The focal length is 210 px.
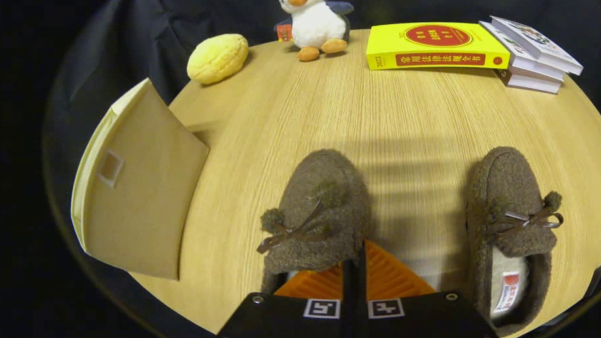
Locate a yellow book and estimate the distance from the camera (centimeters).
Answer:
(435, 46), 24.6 centimeters

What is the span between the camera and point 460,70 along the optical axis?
26.2cm

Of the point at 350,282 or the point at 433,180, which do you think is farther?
the point at 433,180

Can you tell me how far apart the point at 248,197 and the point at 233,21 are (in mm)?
853

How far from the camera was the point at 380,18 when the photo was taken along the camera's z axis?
459mm

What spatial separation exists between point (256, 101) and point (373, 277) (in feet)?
1.26

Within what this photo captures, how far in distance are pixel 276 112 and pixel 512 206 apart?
0.35 metres

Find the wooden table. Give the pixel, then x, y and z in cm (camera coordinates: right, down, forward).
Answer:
(412, 108), at (15.5, -9.9, 26.0)

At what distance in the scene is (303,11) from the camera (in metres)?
0.33

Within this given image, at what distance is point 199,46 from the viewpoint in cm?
42.6

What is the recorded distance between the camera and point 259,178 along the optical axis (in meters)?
0.29

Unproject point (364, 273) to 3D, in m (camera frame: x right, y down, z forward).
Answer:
(0.030, 0.065, 0.099)

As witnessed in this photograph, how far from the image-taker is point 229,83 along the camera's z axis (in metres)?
0.48

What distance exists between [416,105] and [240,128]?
28.7 centimetres

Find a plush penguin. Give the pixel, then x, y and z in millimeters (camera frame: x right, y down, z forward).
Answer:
(314, 19), at (6, -346, 339)

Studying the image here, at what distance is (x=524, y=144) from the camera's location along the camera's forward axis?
0.16 meters

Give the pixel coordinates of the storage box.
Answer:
(138, 193)

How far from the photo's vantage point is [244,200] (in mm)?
276

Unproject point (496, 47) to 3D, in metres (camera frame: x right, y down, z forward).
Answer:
(0.314, -0.240, 0.186)

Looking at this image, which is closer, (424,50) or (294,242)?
(294,242)

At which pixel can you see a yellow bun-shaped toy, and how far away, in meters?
(217,58), 0.428 meters

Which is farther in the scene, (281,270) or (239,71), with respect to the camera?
(239,71)
